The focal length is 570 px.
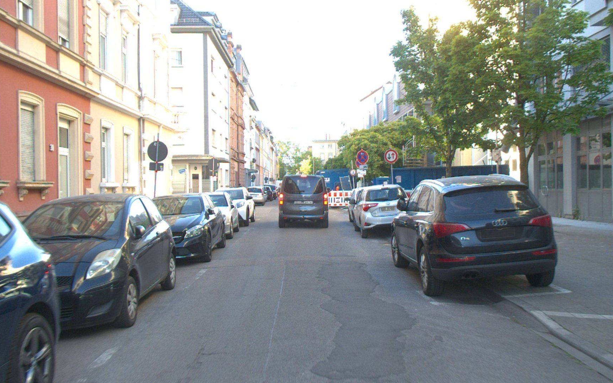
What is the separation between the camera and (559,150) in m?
22.8

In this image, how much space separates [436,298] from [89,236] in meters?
4.84

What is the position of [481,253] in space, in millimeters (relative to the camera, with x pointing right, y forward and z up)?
(2408, 7821, -806)

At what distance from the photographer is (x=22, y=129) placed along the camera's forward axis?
44.3 feet

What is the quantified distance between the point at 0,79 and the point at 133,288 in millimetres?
8059

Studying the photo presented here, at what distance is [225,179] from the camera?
5380cm

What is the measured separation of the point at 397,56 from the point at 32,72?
13.8 meters

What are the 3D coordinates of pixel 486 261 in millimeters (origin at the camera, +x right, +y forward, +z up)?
(2434, 7694, -910)

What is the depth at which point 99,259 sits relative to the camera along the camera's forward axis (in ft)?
20.8

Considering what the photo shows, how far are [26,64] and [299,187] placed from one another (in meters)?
9.90

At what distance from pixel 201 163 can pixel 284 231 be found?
25669mm

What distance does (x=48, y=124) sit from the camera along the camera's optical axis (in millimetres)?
14711

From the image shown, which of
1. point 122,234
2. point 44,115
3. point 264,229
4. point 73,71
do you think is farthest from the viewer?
point 264,229

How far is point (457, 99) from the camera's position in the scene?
1527cm

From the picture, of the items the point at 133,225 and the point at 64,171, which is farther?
the point at 64,171

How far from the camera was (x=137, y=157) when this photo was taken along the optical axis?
2295cm

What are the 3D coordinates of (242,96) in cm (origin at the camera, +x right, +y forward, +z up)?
(-725, 6459, 1029)

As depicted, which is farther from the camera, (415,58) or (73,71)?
(415,58)

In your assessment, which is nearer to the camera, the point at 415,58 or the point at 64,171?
the point at 64,171

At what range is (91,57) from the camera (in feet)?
57.9

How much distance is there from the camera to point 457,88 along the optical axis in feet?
50.1

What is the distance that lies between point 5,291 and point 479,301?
6.40 metres

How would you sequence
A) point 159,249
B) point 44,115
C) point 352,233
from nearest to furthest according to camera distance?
point 159,249, point 44,115, point 352,233
